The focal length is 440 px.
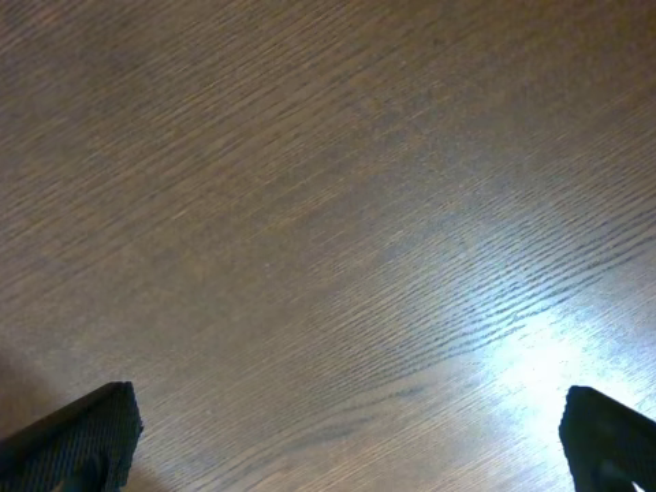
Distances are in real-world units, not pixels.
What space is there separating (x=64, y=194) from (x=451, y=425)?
0.874ft

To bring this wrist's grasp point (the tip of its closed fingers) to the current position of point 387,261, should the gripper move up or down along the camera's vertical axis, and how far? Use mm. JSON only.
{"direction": "up", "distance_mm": 25}

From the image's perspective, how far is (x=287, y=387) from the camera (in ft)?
0.886

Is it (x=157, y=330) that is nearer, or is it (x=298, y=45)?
(x=298, y=45)

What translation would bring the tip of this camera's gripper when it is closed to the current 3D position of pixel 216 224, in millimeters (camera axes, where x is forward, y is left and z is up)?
(148, 64, 46)

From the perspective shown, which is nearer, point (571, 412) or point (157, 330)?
point (571, 412)

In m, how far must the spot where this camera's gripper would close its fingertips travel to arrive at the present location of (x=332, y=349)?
0.174

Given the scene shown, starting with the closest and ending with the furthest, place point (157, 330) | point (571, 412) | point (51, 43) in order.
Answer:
point (571, 412) < point (51, 43) < point (157, 330)

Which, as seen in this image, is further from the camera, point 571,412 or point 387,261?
point 387,261

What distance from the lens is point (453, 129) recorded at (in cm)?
24.3

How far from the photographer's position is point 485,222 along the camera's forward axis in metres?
0.257

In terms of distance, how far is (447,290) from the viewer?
265 millimetres

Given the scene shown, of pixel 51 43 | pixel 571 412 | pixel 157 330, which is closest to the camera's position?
pixel 571 412

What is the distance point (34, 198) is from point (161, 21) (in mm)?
111

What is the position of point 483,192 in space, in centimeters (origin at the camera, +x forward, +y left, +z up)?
(25.3, -9.0, 3.1)

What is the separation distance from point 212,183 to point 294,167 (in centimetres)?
4.4

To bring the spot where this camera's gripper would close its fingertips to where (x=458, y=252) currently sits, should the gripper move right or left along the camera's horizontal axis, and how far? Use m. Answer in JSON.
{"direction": "right", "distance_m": 0.074}

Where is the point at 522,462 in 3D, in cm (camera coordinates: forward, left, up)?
(30.1, -13.5, -15.0)

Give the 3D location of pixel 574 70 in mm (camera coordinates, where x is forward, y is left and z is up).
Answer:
(241, -139, 99)

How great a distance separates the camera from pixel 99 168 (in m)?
0.231

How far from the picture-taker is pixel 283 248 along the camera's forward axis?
0.249 metres

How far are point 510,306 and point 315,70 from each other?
18.2cm

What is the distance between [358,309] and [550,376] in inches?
5.51

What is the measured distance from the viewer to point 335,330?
26.4 centimetres

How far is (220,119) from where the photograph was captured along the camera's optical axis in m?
0.230

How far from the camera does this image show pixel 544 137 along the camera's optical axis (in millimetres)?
248

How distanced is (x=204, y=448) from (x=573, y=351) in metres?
0.244
